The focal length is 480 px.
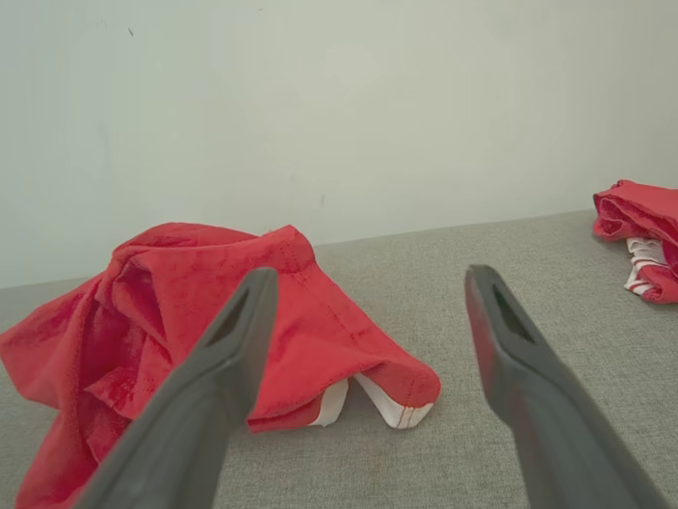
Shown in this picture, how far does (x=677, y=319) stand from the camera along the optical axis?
0.266 meters

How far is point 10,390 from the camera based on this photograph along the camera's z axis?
34.6 centimetres

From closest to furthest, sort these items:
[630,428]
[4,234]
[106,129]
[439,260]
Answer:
[630,428]
[439,260]
[106,129]
[4,234]

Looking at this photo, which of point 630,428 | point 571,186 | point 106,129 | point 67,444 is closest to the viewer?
point 630,428

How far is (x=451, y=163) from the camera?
603mm

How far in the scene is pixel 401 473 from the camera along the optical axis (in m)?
0.219

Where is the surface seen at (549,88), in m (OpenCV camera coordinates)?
(0.255, -0.202, 0.549)

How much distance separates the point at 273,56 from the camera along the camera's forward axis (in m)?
0.588

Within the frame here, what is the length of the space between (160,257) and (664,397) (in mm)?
267

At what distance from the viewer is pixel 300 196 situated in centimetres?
65.3

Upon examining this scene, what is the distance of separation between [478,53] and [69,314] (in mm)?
497

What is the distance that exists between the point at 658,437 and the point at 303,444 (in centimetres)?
17.4

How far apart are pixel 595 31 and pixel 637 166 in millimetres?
175

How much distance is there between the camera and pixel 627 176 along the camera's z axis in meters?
0.572

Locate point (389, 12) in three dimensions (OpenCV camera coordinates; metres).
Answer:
(0.060, -0.280, 0.547)

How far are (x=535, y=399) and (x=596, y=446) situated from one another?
1.2 centimetres

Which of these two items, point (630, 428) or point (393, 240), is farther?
point (393, 240)

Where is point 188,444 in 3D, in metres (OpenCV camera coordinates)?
(-0.022, 0.028, 0.070)

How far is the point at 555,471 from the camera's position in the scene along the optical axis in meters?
0.063

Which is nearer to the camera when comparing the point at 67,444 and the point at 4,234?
the point at 67,444

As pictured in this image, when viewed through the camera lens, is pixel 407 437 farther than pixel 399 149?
No

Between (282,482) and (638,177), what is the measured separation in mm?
577

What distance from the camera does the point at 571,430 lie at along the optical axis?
66 mm
